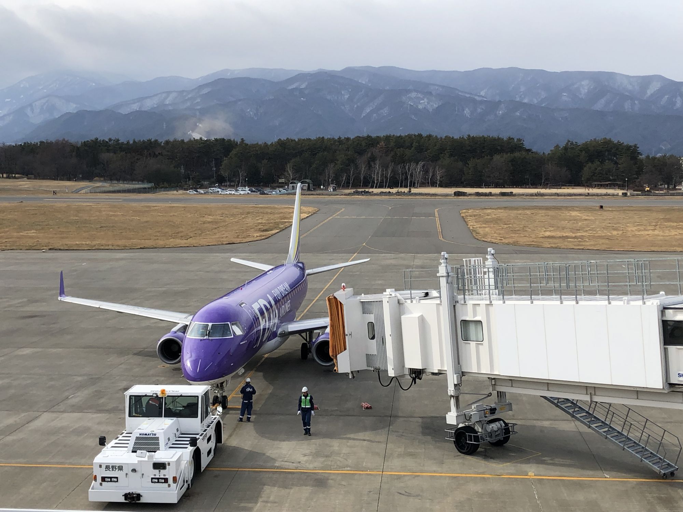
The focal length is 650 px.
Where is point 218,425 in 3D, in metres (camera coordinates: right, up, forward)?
(-4.25, -5.89, 22.59)

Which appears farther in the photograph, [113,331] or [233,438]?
[113,331]

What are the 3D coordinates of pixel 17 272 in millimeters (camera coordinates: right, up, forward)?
(-31161, -1625, 62656)

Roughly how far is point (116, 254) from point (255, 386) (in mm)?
50027

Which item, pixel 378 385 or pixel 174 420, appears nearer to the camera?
pixel 174 420

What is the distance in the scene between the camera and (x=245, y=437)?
23938mm

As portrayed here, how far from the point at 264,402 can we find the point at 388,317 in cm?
840

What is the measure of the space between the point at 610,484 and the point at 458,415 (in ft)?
16.4

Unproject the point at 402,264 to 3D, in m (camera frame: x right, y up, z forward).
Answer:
(6.04, -0.83, 64.94)

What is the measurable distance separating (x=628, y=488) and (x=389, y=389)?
488 inches

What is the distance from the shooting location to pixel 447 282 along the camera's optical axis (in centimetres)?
2159

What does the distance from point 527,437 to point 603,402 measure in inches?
147

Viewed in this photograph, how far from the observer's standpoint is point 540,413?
2611 cm

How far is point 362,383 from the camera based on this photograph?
30859mm

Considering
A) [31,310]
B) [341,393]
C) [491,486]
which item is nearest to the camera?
[491,486]

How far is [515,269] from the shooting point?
59969 mm

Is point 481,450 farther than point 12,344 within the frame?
No

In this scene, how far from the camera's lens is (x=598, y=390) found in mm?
19641

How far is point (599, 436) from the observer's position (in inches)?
933

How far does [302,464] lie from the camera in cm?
2144

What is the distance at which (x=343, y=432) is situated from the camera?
24344 millimetres

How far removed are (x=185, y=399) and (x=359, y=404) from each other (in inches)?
352

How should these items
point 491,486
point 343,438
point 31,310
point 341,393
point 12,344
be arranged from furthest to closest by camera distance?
1. point 31,310
2. point 12,344
3. point 341,393
4. point 343,438
5. point 491,486
